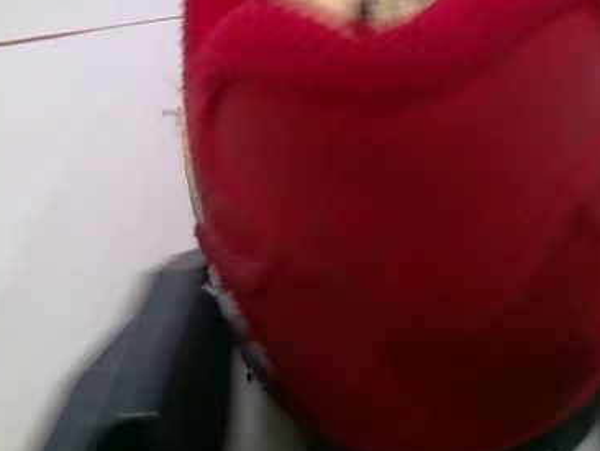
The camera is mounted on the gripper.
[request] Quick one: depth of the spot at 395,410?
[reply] 6.7 cm
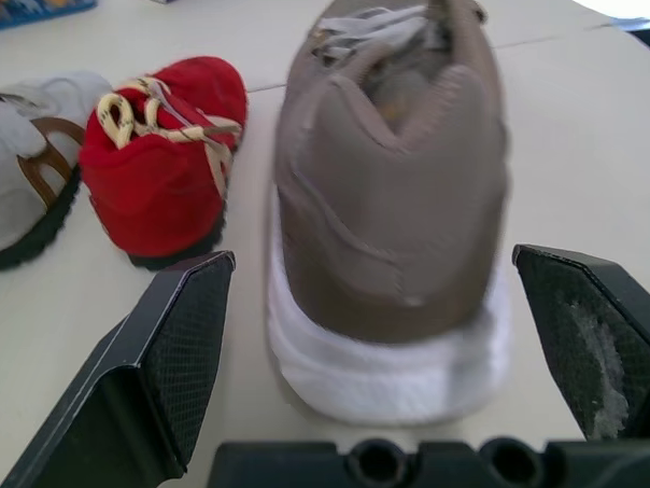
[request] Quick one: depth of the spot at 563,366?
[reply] 8.3 cm
